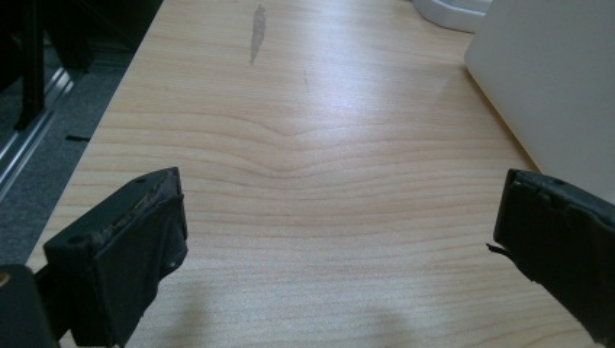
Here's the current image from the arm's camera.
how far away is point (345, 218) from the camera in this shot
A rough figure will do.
14 centimetres
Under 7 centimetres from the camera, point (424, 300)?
No
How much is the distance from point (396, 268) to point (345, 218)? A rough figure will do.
3 centimetres
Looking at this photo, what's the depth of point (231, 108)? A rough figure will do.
17 centimetres
